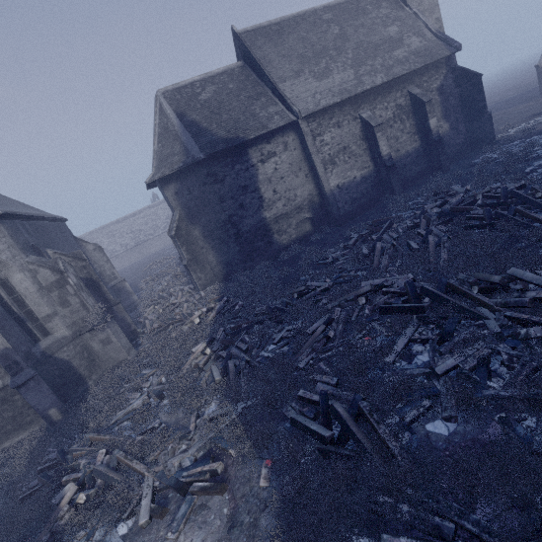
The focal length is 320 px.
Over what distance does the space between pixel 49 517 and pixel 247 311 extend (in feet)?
26.5

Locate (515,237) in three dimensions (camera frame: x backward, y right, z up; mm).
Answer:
(-9778, 7890, 1075)

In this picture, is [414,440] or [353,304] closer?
[414,440]

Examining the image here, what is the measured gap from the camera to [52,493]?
7.81 metres

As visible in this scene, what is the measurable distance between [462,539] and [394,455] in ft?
4.11

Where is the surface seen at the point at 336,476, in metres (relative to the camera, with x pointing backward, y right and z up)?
(-5.16, 1.10, -3.44)

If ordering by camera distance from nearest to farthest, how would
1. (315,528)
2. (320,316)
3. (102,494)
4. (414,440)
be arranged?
(315,528) → (414,440) → (102,494) → (320,316)

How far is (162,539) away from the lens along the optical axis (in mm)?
5781

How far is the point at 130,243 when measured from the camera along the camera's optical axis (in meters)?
64.9

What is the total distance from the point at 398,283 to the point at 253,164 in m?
12.5

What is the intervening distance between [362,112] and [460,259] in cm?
1433

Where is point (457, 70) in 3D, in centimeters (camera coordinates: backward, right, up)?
(-2168, 1306, 1397)

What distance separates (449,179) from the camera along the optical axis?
59.5ft

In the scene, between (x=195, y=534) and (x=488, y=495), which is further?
(x=195, y=534)

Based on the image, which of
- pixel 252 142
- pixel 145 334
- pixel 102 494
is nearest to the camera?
pixel 102 494

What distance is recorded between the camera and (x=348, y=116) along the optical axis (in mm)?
19601

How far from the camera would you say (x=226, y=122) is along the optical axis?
60.3 feet

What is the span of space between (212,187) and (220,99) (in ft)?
18.5

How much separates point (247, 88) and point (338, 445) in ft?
66.6

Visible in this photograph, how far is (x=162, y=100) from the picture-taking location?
19179 millimetres

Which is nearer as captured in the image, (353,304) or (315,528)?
(315,528)

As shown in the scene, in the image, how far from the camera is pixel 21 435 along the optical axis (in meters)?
11.9

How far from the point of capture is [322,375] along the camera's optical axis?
7343 millimetres
